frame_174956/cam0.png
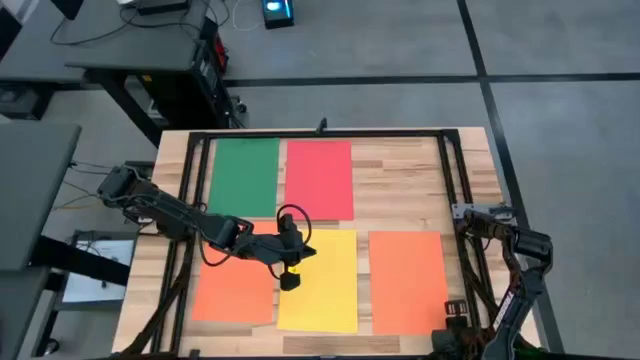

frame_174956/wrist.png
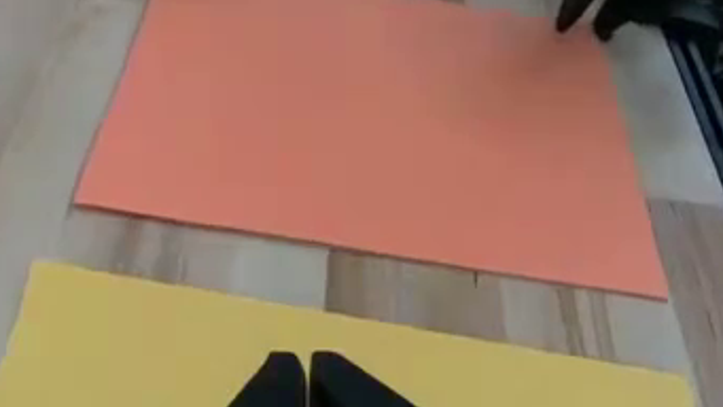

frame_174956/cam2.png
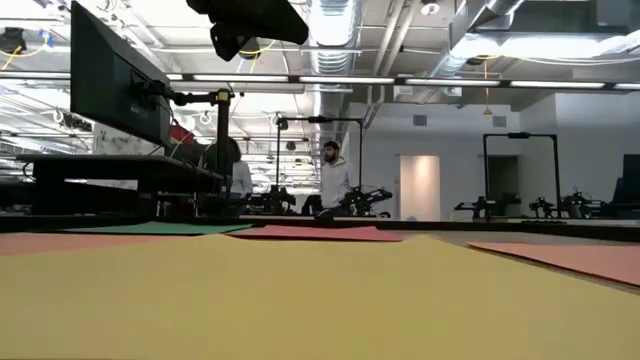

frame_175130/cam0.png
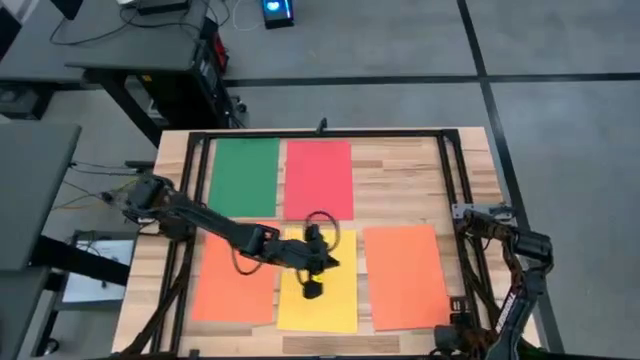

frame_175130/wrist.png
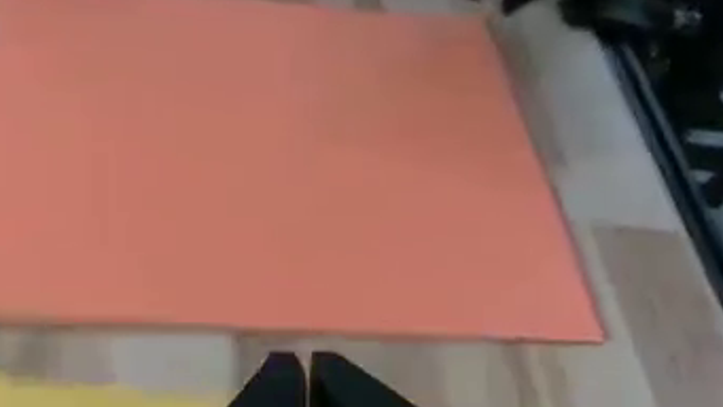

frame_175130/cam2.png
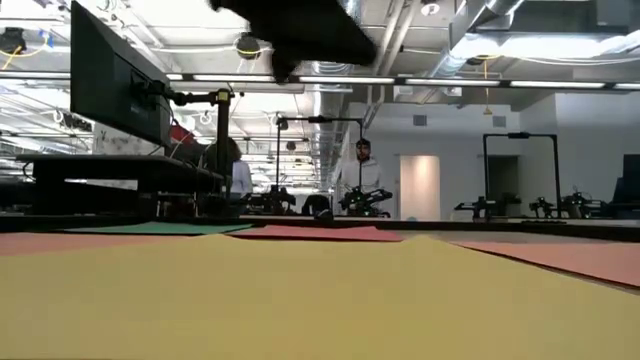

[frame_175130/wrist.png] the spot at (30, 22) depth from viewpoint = 370 mm.
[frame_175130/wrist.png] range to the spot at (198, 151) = 334 mm.
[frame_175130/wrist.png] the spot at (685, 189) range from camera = 399 mm.
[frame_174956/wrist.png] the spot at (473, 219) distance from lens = 383 mm.
